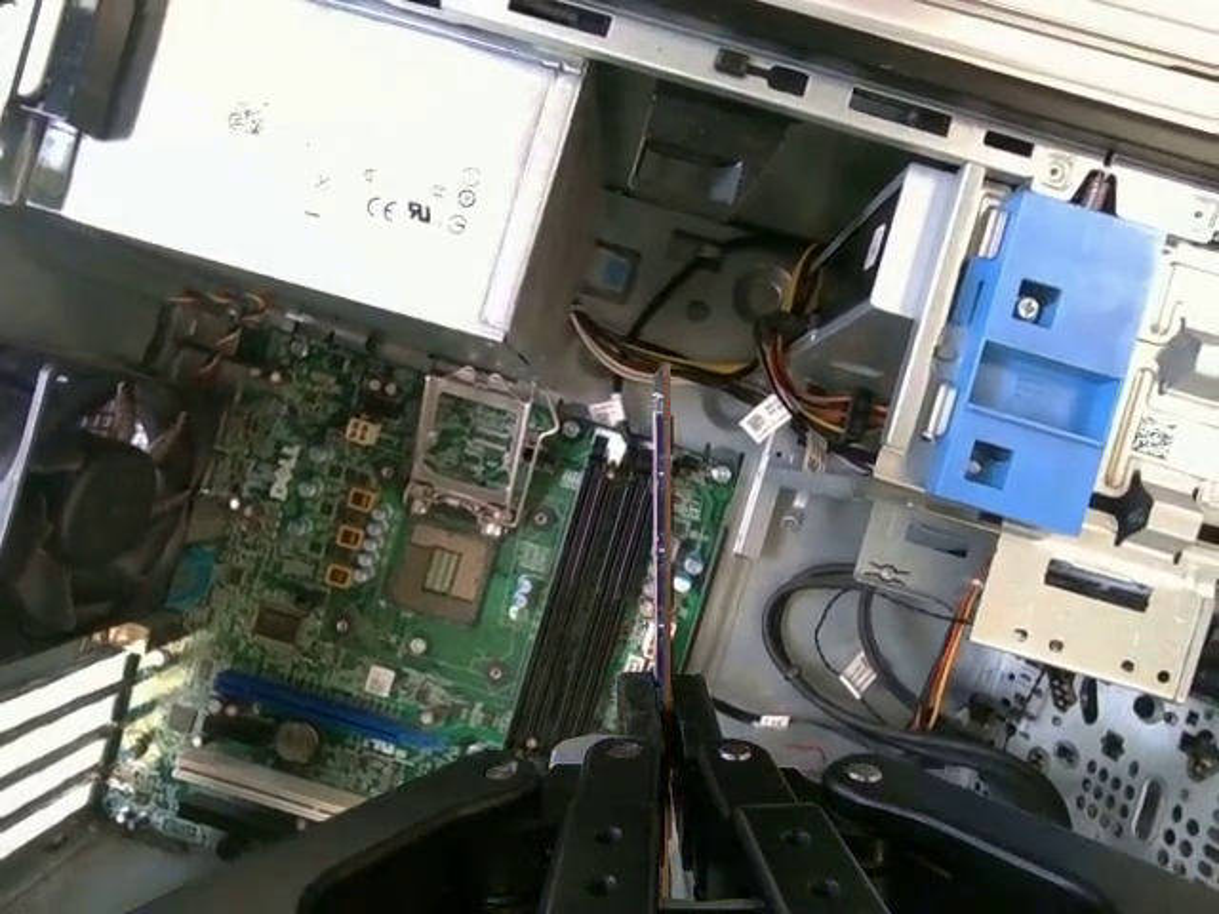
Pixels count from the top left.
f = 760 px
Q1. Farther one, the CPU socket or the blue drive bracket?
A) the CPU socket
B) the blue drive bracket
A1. A) the CPU socket

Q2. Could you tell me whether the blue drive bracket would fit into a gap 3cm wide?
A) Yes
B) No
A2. B) No

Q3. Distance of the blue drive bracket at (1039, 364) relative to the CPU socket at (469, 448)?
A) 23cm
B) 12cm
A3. A) 23cm

